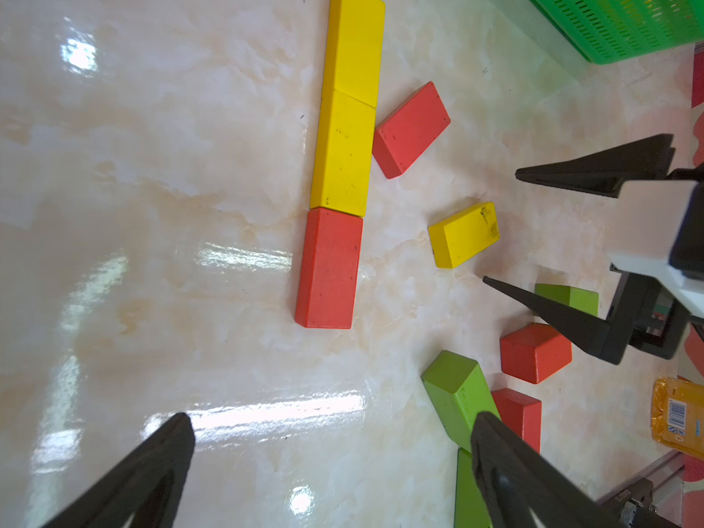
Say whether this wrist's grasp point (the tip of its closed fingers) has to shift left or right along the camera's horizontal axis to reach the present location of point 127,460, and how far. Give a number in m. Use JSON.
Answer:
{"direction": "left", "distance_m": 0.049}

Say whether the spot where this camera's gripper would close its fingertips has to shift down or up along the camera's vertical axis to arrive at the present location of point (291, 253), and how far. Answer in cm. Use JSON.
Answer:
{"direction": "up", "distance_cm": 5.4}

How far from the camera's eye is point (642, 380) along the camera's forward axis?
45.9 cm

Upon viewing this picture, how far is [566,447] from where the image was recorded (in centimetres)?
34.0

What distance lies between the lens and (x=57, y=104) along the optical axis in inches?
4.19

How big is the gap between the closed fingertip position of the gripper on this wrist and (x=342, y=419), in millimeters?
95

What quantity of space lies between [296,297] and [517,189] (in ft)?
0.737

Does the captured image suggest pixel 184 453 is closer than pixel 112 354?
Yes

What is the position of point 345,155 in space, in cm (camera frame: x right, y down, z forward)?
(-0.4, -5.5, 16.0)

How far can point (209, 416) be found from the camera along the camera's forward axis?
139mm

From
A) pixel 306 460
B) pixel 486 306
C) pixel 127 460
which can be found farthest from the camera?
pixel 486 306

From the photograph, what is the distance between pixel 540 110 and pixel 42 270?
1.236ft

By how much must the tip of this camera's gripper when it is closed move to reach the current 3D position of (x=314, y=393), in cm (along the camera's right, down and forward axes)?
(-1.7, 2.1, 7.5)

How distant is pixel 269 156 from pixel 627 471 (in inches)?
23.71

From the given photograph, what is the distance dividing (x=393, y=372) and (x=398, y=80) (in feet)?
0.602

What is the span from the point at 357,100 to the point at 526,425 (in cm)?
25.1

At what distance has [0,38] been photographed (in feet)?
0.320

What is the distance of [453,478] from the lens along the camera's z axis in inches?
9.36

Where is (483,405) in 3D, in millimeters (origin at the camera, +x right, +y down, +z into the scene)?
(89, 91, 209)

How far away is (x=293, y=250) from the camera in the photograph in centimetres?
16.0

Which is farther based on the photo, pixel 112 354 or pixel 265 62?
pixel 265 62

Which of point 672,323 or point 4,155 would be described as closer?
point 4,155

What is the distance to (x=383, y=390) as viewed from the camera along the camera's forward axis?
0.650ft

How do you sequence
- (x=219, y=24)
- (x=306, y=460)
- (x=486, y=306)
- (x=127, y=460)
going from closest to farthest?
(x=127, y=460), (x=219, y=24), (x=306, y=460), (x=486, y=306)

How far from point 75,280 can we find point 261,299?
0.245 ft

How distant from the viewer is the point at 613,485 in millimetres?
411

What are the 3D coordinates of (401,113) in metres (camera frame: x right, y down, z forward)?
(0.030, -0.086, 0.182)
